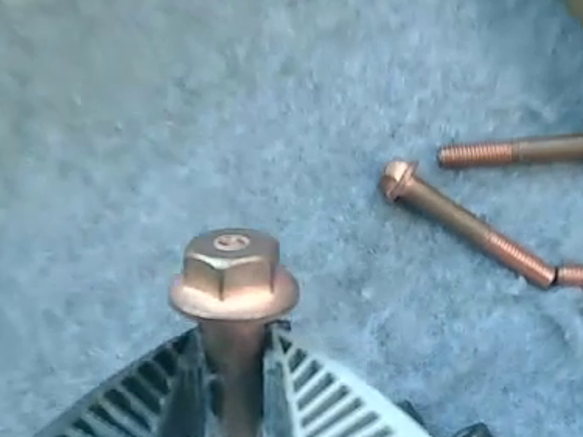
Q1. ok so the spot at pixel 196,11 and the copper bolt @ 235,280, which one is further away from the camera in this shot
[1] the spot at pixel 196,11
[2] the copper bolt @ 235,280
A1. 1

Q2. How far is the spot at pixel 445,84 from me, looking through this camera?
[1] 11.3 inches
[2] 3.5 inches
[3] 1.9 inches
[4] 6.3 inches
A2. 1

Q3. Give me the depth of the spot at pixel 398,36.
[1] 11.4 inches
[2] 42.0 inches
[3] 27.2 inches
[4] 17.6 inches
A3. 1

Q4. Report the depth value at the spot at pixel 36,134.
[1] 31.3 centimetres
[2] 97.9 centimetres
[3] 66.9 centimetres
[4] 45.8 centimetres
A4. 1

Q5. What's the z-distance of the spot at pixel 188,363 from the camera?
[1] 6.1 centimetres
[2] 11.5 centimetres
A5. 2

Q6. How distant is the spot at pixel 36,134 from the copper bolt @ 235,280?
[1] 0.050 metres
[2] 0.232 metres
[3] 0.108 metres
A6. 2

